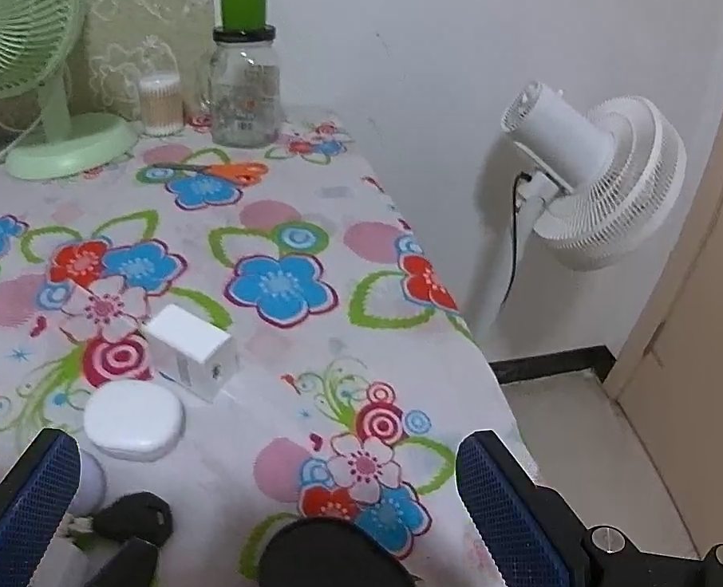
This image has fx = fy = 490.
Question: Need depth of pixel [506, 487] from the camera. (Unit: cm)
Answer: The camera is 9.2 cm from pixel [506, 487].

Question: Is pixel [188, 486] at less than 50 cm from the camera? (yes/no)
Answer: Yes

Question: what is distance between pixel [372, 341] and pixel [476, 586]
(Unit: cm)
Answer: My estimate is 17.0 cm.

